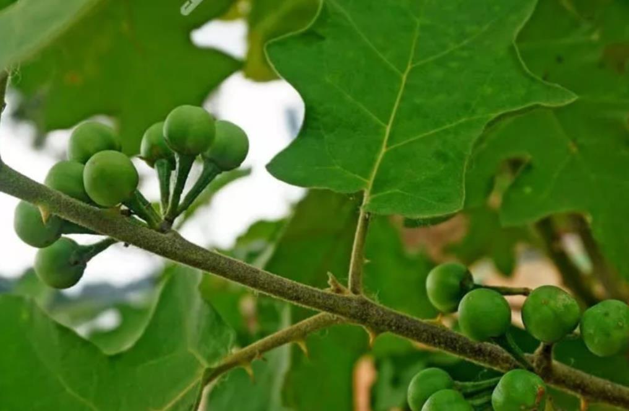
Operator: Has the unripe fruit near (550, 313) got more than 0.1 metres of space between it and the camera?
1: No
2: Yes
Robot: 2
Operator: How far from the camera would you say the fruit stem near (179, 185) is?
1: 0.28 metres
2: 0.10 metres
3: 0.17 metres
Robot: 1
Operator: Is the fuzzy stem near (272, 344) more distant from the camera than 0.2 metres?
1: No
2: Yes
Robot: 2
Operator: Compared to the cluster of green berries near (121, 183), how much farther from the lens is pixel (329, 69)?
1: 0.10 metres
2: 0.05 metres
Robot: 2
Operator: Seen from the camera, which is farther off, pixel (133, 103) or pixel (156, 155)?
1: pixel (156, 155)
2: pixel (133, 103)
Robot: 2
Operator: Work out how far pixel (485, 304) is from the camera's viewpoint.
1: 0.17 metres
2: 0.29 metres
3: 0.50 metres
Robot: 2
